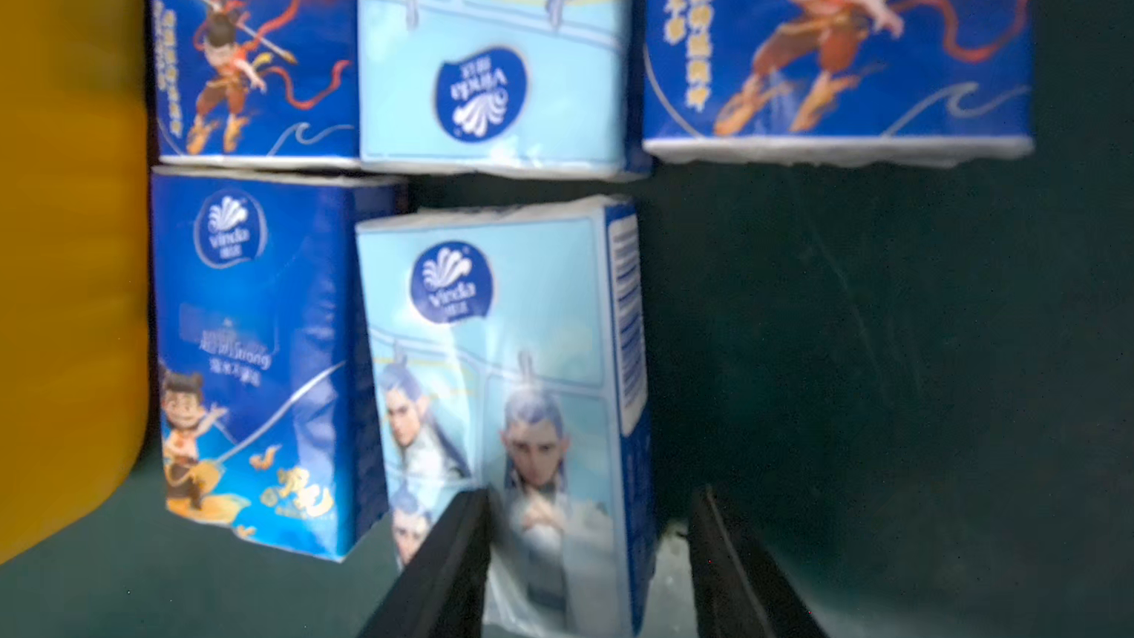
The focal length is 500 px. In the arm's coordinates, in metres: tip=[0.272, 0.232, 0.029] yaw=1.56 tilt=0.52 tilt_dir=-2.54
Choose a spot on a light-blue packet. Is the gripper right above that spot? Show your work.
Light-blue packet: at (545, 391)
Going straight down, the gripper lands at: (571, 529)
Offset right in the picture ≈ -0.001 m
Offset up in the picture ≈ 0.028 m
Picture right, in the arm's axes = (cos(yaw), sin(yaw)) = (cos(1.56), sin(1.56)) = (0.011, 1.000)
Picture up, in the arm's axes = (-sin(yaw), cos(yaw)) = (-1.000, 0.011)
Move = offset right × picture right + offset up × picture up = -0.001 × (0.011, 1.000) + 0.028 × (-1.000, 0.011) = (-0.028, -0.001) m
Target = tip + move = (0.272, 0.232) + (-0.028, -0.001) = (0.244, 0.231) m
Length of the move = √((-0.028)² + (-0.001)²) = 0.028 m
Lined up (within 0.02 m)? 0.028 ≥ 0.02, so no
